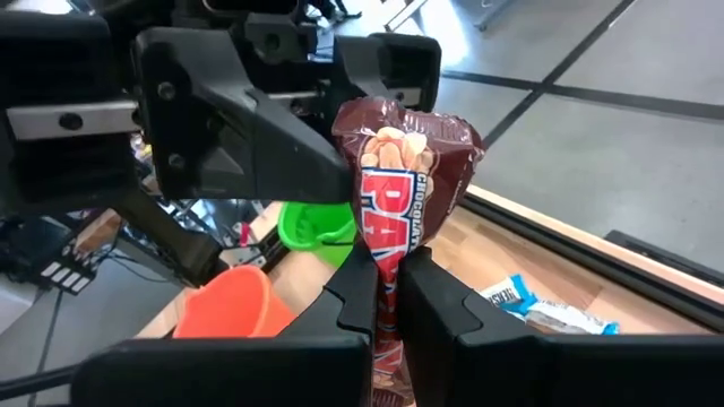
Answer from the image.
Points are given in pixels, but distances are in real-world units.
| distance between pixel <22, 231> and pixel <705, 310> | 2.239 m |
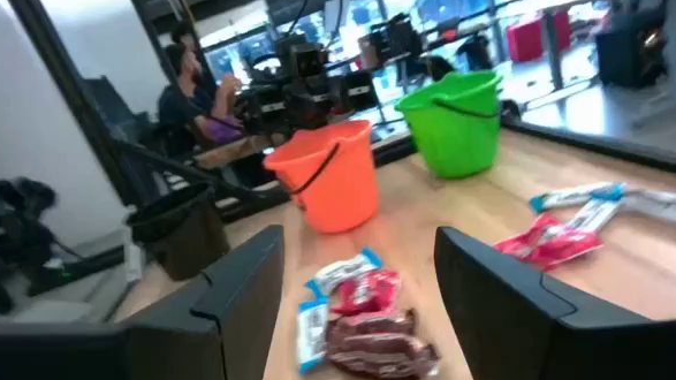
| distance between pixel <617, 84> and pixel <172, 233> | 3.967 m |
